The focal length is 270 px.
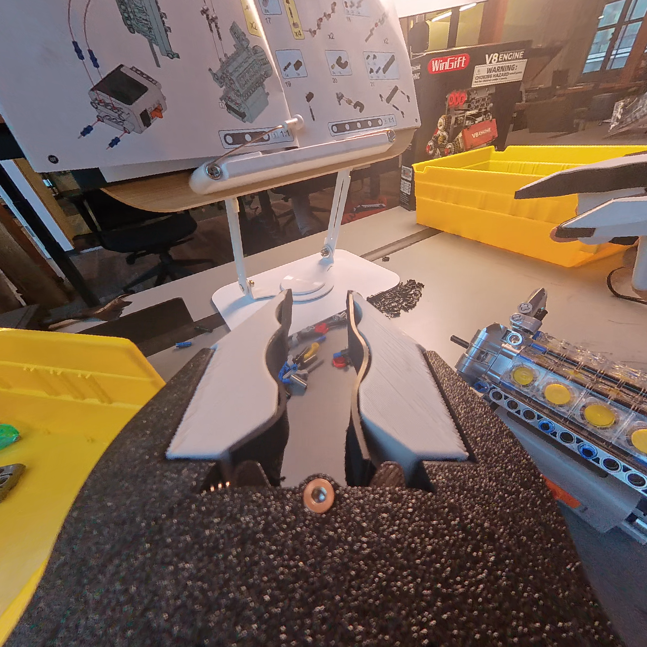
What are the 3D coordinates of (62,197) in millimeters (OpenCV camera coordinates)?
(-3155, -1516, 3278)

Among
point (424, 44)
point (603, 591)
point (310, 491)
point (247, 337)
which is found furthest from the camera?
point (424, 44)

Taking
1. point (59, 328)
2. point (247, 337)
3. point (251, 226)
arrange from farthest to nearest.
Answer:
point (251, 226), point (59, 328), point (247, 337)

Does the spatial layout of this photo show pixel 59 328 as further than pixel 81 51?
Yes

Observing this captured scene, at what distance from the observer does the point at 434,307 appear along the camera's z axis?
0.311 meters

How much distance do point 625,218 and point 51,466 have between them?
1.300 feet

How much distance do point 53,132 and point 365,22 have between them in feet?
0.967

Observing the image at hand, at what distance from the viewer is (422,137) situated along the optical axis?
512 millimetres

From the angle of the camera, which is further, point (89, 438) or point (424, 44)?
point (424, 44)

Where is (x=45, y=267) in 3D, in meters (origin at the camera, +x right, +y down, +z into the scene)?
(-1.899, -0.383, 1.853)

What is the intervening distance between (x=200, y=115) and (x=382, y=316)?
18.7 cm

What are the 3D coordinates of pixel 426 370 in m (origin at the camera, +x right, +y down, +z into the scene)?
(0.033, 0.015, 0.087)

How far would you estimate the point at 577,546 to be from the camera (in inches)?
5.44

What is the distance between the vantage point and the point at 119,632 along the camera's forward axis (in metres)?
0.037

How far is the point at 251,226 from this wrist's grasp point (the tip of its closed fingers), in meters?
1.943

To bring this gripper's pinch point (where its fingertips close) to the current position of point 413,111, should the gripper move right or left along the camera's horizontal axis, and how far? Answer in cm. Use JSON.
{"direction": "right", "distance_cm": 10.5}

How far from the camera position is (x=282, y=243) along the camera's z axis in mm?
1780

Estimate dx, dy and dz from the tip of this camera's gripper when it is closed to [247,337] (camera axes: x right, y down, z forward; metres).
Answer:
(-0.028, 0.020, -0.052)

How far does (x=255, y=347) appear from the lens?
0.315 feet

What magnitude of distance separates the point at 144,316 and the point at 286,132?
29.1 centimetres

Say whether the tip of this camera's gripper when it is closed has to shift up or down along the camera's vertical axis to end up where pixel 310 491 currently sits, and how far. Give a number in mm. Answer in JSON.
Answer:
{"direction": "down", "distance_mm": 47}

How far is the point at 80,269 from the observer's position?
2.505m

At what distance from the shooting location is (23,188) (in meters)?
2.459

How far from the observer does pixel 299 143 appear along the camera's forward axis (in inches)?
9.42

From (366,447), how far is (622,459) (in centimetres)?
13.2

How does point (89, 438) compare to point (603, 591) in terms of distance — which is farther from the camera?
point (89, 438)

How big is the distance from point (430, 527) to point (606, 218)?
0.613 ft
